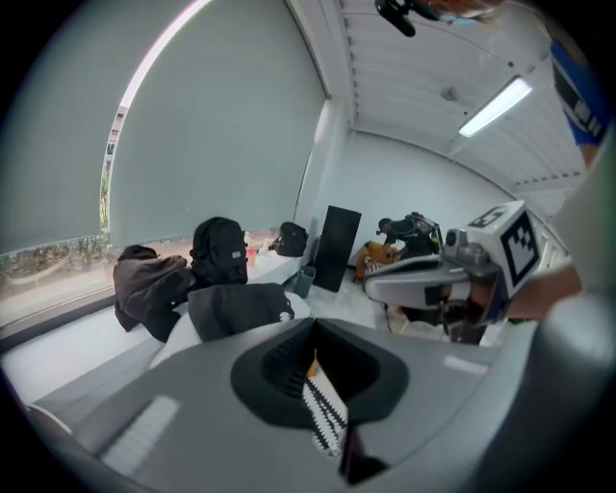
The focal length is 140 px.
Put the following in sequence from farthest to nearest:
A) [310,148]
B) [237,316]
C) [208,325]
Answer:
[310,148]
[237,316]
[208,325]

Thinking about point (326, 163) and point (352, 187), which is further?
point (352, 187)

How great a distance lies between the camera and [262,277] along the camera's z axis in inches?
42.36

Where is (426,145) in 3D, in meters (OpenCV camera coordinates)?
(2.195, -1.899, 1.975)

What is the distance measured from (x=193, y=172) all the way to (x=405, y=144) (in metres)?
3.289

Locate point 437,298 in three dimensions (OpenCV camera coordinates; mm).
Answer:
(112, 47, 100)

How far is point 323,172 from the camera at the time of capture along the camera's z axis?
5.569ft

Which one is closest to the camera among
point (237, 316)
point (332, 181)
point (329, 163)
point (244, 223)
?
point (237, 316)

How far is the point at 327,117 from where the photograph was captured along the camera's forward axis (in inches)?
59.90

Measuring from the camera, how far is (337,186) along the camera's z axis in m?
2.603

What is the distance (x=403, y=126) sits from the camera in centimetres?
191.0

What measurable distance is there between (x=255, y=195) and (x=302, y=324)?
112.3 cm

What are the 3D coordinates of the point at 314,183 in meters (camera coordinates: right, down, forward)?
(0.044, -0.776, 1.710)

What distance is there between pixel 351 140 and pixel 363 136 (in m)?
0.246

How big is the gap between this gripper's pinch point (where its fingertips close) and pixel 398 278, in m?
0.079

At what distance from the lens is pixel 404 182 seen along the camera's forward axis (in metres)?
2.303

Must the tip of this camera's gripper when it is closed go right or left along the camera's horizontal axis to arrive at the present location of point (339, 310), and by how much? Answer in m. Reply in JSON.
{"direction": "right", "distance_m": 0.310}

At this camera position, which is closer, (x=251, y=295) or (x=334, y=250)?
(x=251, y=295)

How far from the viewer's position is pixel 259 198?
1099 millimetres

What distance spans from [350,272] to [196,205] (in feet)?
8.429

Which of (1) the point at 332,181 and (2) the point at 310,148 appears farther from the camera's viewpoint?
(1) the point at 332,181

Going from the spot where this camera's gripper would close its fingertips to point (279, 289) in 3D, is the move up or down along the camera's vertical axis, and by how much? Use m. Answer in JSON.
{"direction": "down", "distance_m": 0.174}

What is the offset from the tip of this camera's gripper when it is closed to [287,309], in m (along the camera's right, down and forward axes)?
(-0.123, 0.260, 0.566)

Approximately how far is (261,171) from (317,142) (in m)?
1.064

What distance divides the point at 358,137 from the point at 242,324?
326.3 cm

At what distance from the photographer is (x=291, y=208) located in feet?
5.463

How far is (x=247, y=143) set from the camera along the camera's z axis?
783 mm
